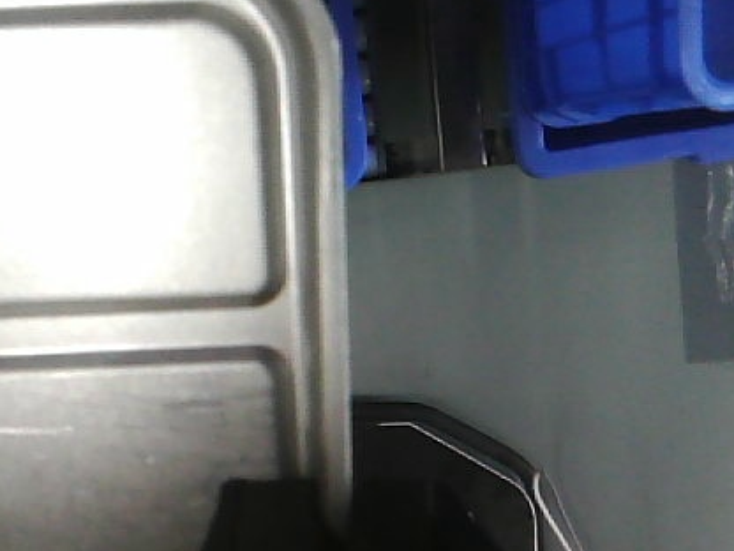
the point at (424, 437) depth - 92.6 centimeters
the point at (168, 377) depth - 11.9 centimeters
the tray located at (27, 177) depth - 11.6 centimeters
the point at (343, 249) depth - 12.0 centimeters
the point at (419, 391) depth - 99.0 centimeters
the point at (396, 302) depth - 98.7 centimeters
